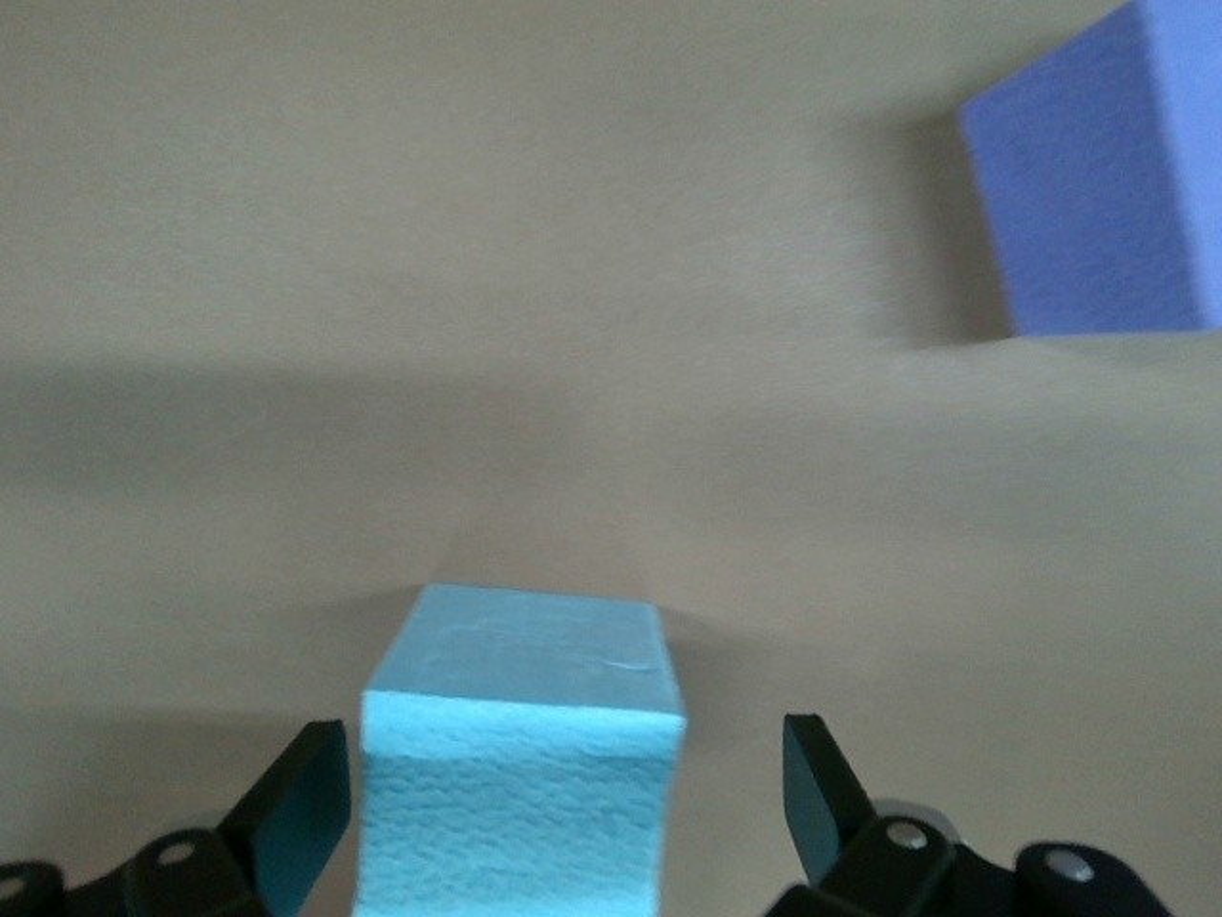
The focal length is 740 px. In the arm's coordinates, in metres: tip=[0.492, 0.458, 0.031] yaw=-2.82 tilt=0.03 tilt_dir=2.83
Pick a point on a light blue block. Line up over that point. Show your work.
Light blue block: at (524, 721)
Spot straight below the gripper: (566, 730)
Offset right in the image ≈ -0.006 m
Offset up in the image ≈ 0.021 m
Image right, in the arm's axes = (cos(yaw), sin(yaw)) = (cos(-2.82), sin(-2.82)) = (-0.949, -0.316)
Image up, in the arm's axes = (-sin(yaw), cos(yaw)) = (0.316, -0.949)
Move = offset right × image right + offset up × image up = -0.006 × (-0.949, -0.316) + 0.021 × (0.316, -0.949) = (0.012, -0.018) m
Goal = tip + move = (0.492, 0.458) + (0.012, -0.018) = (0.504, 0.440) m
Length of the move = √(0.012² + (-0.018)²) = 0.022 m
Lined up before moving (within 0.02 m)? 0.022 ≥ 0.02, so no
